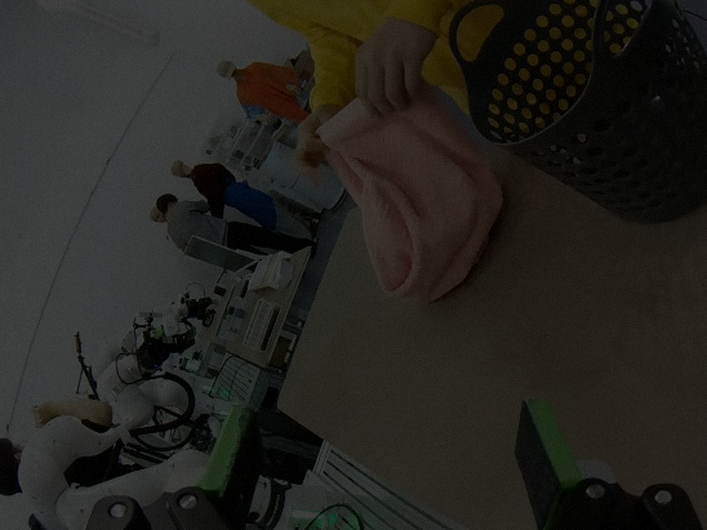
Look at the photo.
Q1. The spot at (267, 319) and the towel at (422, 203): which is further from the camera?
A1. spot at (267, 319)

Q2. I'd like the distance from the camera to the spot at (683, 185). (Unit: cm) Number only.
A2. 34.8

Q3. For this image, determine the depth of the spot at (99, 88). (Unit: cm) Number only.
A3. 331.1

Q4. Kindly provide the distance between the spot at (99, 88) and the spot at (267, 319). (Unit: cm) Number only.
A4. 281.0

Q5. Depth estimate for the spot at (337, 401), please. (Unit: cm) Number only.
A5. 90.2

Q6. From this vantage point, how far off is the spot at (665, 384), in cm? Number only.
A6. 34.7

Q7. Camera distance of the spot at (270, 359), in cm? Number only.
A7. 178.3

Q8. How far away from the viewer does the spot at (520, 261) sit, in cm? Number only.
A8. 60.5

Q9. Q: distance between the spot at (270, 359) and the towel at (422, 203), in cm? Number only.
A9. 128.5

